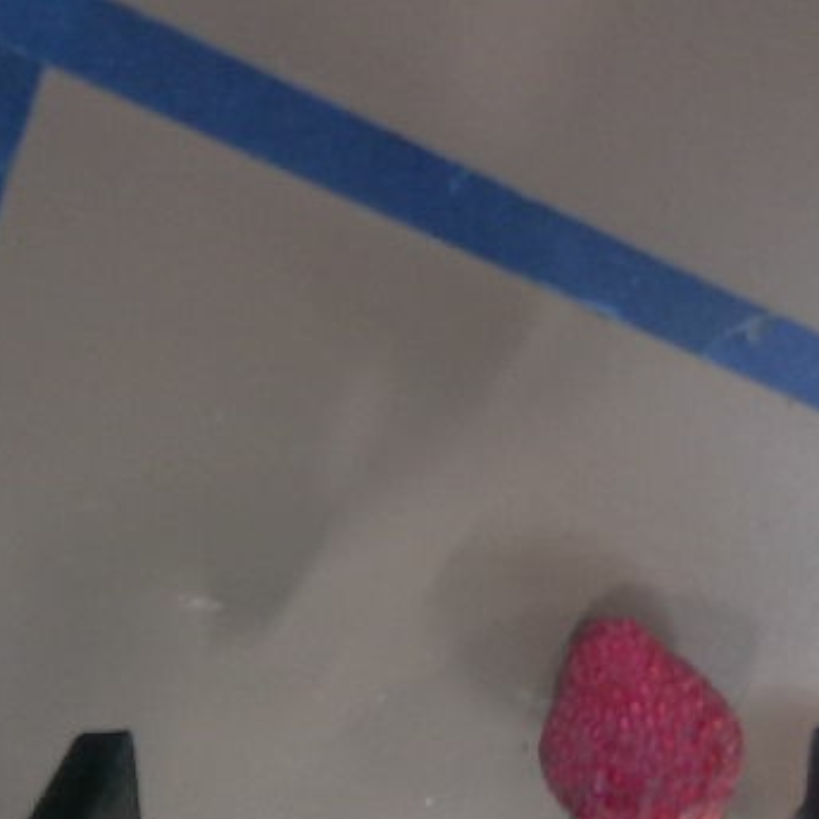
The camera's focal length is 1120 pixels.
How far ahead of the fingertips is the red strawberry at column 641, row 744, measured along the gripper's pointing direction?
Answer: about 0.9 cm
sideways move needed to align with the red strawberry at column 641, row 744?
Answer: right 2.7 cm
